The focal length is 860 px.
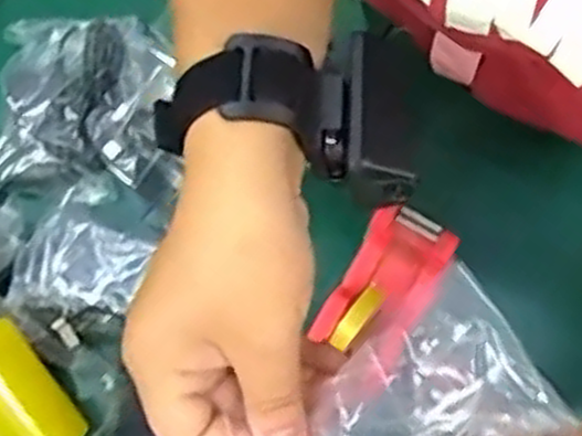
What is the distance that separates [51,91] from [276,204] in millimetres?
289

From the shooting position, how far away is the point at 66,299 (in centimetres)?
52.5

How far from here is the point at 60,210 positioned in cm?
53.5

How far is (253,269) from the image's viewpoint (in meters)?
0.300

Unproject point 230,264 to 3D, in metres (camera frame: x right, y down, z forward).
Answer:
(-0.020, 0.015, 0.299)

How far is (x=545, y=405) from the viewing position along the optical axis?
27.3 cm

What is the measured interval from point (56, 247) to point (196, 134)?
0.243m

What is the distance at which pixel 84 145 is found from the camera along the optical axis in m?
0.545

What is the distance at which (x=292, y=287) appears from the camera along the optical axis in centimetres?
30.2

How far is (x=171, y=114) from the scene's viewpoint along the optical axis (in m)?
0.330

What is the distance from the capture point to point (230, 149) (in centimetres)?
30.8

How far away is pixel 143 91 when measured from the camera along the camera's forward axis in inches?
20.88

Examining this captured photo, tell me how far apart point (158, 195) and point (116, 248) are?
1.57 inches

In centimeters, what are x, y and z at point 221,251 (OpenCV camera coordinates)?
(-2.3, 1.1, 30.0)

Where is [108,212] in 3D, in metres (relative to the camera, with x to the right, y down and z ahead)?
(-0.115, -0.005, 0.564)
